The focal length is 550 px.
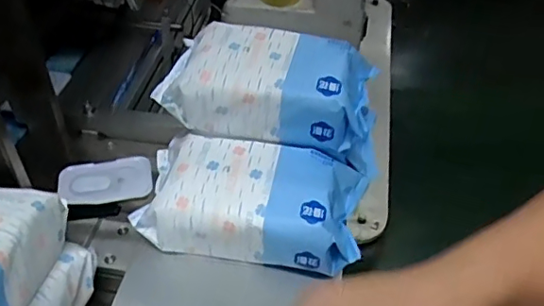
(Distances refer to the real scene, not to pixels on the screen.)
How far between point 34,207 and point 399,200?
1.446 m

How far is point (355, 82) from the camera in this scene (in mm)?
499

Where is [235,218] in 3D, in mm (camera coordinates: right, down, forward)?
(-29, 52, 433)

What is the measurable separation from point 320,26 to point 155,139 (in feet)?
1.712

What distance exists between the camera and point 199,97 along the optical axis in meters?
0.467

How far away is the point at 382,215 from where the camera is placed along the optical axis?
1634 millimetres

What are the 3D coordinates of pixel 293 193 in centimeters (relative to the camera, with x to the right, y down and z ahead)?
(1.7, 3.3, 44.6)

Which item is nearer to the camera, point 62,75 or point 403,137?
point 62,75

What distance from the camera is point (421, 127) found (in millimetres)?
2036

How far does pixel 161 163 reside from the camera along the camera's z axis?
0.515 metres

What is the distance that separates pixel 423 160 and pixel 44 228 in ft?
5.834

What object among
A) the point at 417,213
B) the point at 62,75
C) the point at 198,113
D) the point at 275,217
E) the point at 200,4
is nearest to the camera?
the point at 275,217

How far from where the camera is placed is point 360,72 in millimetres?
504

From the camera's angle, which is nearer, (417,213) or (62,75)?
(62,75)

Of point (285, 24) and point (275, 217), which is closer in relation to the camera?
point (275, 217)

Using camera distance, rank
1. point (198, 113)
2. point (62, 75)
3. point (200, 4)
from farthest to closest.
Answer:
point (200, 4) > point (62, 75) > point (198, 113)

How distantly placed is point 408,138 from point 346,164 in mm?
1589

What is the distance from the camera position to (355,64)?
1.619 feet

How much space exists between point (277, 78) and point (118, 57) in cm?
41.3

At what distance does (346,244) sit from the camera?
0.439 meters

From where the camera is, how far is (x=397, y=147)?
2008 mm

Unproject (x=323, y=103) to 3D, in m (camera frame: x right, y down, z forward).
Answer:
(0.042, -0.041, 0.452)

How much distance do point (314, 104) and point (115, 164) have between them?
0.269 m
